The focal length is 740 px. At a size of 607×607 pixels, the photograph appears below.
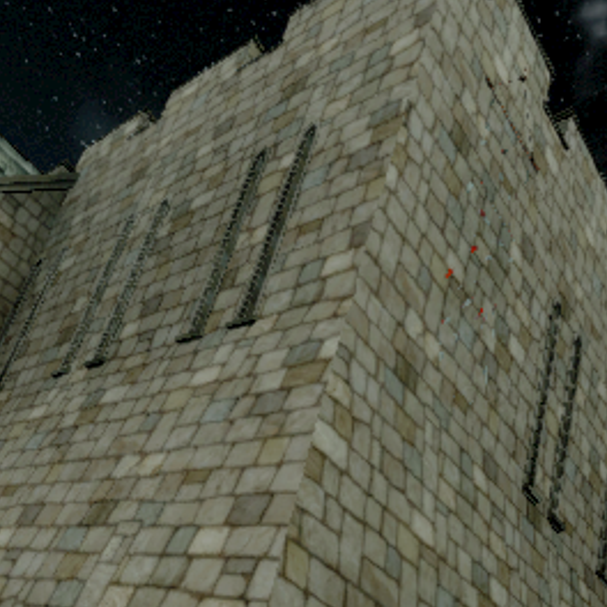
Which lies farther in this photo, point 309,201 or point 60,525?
point 309,201

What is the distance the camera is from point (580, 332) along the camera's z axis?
14089 mm

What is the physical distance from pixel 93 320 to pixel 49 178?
19.0ft

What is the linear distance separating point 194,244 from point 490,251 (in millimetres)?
4373

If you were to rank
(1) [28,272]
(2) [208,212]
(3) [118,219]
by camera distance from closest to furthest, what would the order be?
(2) [208,212] → (3) [118,219] → (1) [28,272]

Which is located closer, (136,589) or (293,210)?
(136,589)

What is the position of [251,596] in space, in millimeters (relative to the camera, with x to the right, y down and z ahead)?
(-412, 2407, 5758)

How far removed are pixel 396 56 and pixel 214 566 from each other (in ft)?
25.7

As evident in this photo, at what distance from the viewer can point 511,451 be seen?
441 inches

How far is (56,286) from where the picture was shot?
14.6 m

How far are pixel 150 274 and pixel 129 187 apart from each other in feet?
11.8

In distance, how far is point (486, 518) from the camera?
9.81 metres

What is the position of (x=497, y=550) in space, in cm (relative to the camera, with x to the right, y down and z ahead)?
(253, 328, 979)

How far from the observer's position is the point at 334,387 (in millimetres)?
7637

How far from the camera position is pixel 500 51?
43.1 feet

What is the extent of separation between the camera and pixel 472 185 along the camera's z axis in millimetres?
11591

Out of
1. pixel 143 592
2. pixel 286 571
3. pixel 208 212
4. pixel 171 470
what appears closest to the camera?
pixel 286 571

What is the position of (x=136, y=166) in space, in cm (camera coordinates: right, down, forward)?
(-347, -269, 1554)

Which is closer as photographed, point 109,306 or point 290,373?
point 290,373

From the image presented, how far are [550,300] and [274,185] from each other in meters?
5.10

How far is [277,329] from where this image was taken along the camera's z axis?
9.01 metres

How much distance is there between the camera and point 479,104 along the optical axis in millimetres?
12176

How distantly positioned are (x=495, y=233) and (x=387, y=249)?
312 cm
